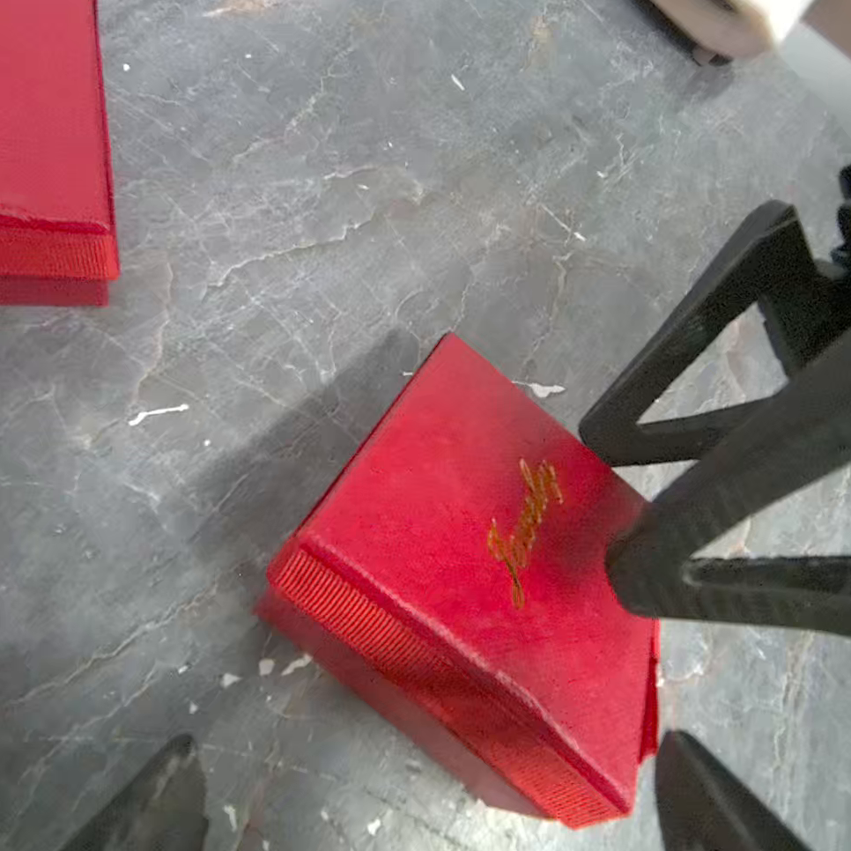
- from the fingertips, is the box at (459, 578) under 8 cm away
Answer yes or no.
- Yes
